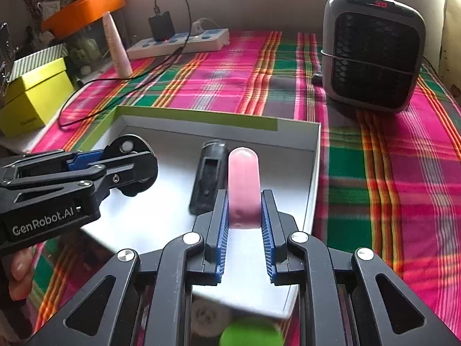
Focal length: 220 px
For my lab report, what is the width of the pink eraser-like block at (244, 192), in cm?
1.7 cm
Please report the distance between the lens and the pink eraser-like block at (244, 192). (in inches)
4.5 in
